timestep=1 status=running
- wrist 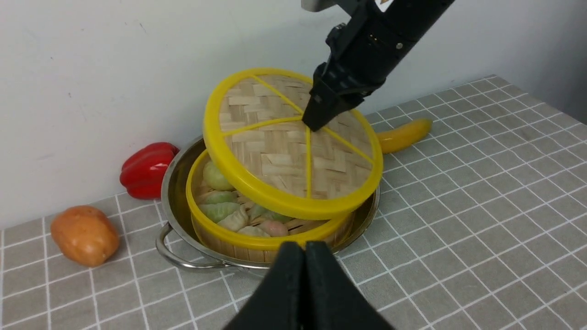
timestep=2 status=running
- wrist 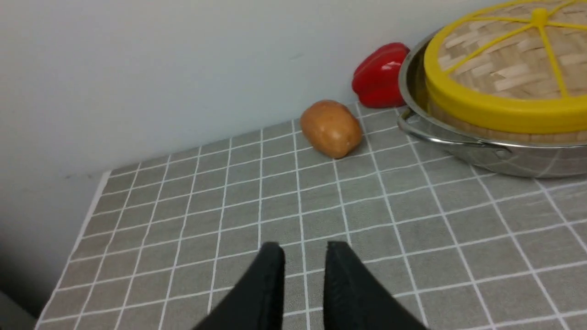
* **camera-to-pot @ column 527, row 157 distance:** 14.3 inches
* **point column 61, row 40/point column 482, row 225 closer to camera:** Point column 482, row 225
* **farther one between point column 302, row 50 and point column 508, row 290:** Point column 302, row 50
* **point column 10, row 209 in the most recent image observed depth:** 25.9 inches
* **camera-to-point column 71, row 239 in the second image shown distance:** 28.1 inches
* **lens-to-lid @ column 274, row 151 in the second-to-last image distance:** 16.2 inches
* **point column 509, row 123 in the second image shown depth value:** 14.5 inches
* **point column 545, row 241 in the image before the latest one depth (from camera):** 22.5 inches
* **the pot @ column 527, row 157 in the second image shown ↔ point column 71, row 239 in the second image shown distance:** 27.3 inches
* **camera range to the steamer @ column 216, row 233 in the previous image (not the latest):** 17.8 inches
